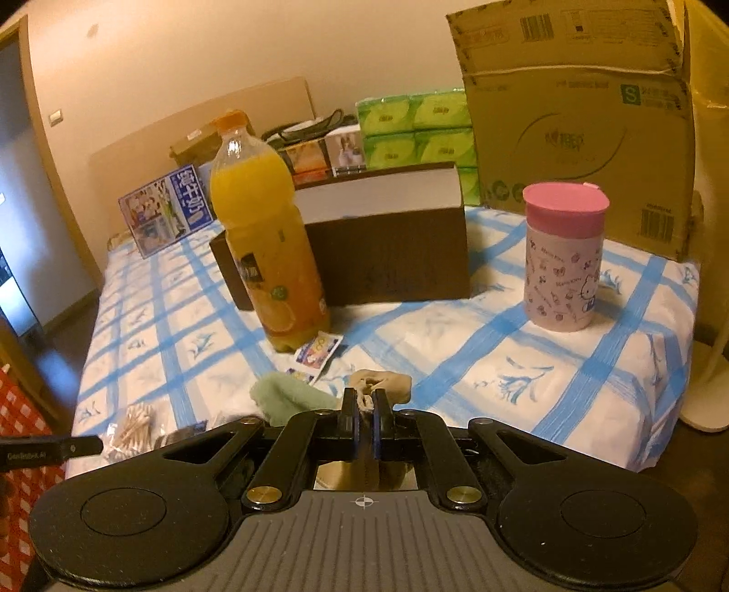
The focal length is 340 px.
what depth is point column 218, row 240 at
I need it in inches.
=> Point column 218, row 240 appears at a camera distance of 16.9 in.
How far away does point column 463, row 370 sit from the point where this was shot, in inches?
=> In camera coordinates, point column 463, row 370 has a depth of 12.2 in.
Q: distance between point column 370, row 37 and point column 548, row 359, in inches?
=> The real-world distance between point column 370, row 37 and point column 548, row 359 is approximately 62.0 in.
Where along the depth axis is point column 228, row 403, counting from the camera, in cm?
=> The distance from the camera to point column 228, row 403 is 34.4 cm.
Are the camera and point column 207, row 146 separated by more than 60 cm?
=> Yes
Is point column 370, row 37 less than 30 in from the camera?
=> No
